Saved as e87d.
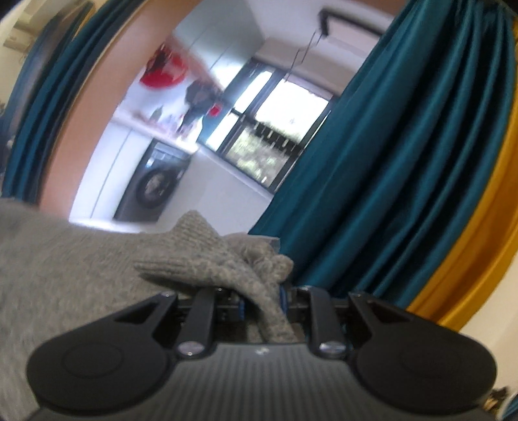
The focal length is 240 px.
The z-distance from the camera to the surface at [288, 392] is 4 centimetres.
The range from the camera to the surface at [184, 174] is 191 centimetres.
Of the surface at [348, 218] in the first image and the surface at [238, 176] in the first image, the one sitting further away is the surface at [238, 176] in the first image.
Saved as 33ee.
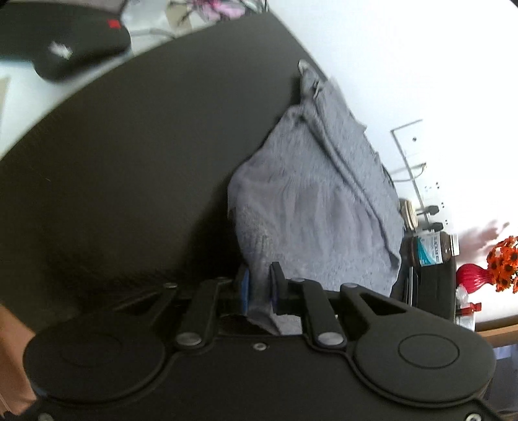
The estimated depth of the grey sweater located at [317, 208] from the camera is 27 centimetres.
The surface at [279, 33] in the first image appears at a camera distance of 159 centimetres.
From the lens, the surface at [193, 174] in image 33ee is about 18 centimetres away.
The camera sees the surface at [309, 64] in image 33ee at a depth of 39 centimetres.
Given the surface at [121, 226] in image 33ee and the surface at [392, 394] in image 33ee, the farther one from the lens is the surface at [121, 226] in image 33ee.
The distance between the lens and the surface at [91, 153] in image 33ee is 13 centimetres.
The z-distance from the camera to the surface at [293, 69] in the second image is 34 centimetres.
